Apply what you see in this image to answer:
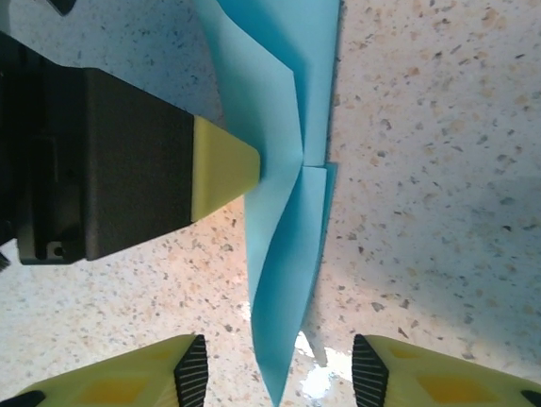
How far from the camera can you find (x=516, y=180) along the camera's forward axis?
11.0 centimetres

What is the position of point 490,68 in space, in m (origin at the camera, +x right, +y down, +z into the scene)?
(0.069, -0.042, 0.115)

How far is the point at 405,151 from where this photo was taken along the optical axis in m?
0.128

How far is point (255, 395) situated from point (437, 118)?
0.133 meters

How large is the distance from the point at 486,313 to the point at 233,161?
3.87 inches

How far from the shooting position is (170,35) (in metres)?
0.194

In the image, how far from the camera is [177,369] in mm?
72

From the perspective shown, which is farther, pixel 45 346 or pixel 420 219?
pixel 45 346

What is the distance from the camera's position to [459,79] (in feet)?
0.393

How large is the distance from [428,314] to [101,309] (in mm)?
185

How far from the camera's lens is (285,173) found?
0.152m

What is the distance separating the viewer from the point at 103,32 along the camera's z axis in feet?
0.742

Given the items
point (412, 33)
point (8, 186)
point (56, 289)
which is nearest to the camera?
point (8, 186)

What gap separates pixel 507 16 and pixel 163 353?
13.5 centimetres

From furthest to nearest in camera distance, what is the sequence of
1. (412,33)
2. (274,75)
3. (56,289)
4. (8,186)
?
(56,289) → (274,75) → (412,33) → (8,186)

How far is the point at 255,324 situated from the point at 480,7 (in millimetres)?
137

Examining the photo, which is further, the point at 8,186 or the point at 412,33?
the point at 412,33

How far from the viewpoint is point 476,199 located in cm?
11.6

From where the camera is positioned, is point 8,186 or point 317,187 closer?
point 8,186

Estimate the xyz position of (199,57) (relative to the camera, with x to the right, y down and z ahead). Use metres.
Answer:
(-0.035, -0.071, 0.183)

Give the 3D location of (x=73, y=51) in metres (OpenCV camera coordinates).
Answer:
(-0.129, -0.099, 0.244)

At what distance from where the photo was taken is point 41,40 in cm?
26.6

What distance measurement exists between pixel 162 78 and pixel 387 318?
16.0 centimetres
